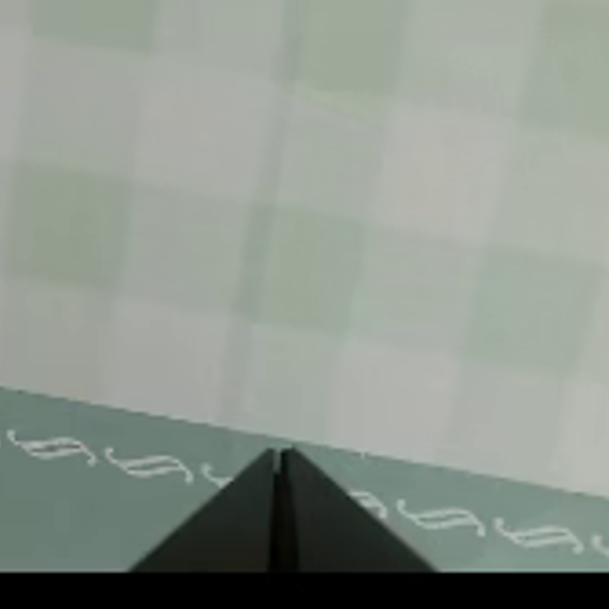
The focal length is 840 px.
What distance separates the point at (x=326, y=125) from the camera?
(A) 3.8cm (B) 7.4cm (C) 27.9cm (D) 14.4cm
C
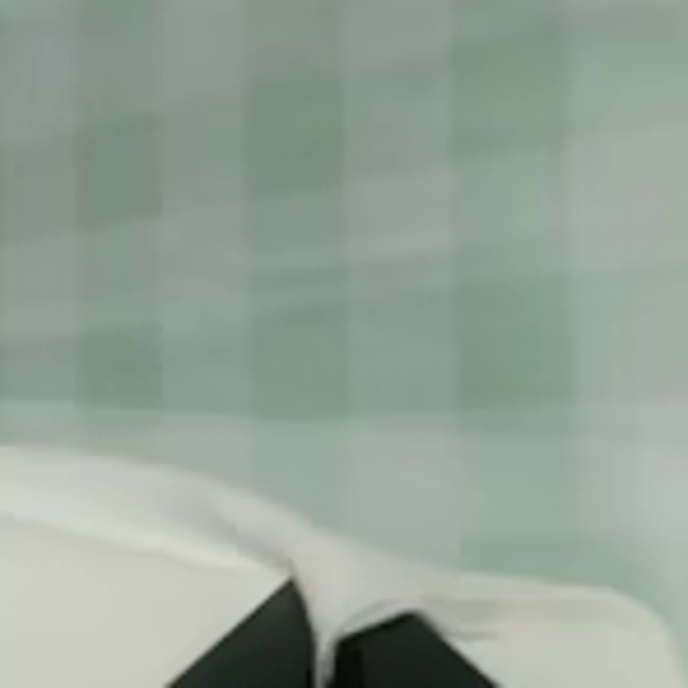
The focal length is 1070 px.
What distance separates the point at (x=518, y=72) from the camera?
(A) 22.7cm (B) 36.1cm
B
